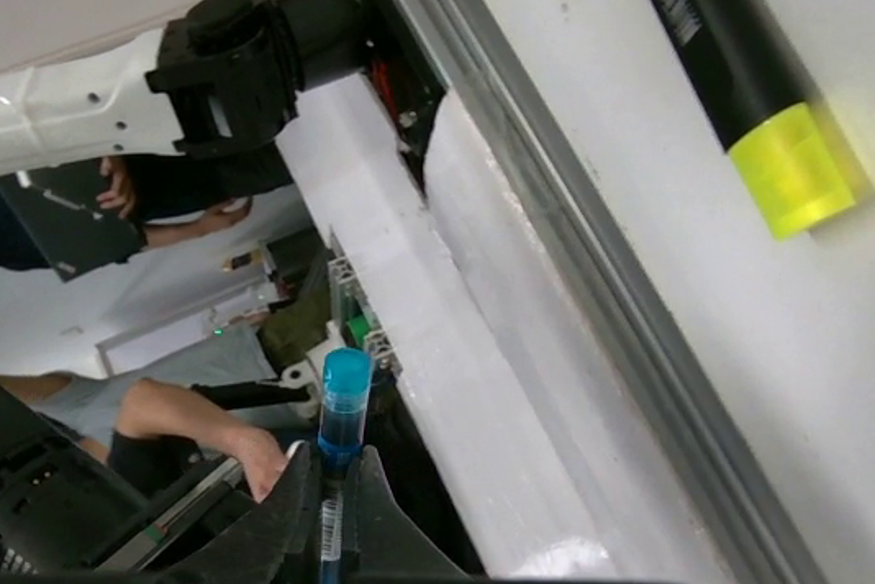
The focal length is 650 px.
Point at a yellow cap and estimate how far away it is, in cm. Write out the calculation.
Position in the image: (785, 161)
Opposite edges: (765, 122), (819, 220)
Span in the image = sqrt((819 - 765)^2 + (220 - 122)^2) = 112 px
Physical span: about 3.2 cm
Distance from the camera = focal length * physical span / span in the image = 650 * 3.2 / 112 = 18.6 cm
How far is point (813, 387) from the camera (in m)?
0.224
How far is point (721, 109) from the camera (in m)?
0.193
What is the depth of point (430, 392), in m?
0.777
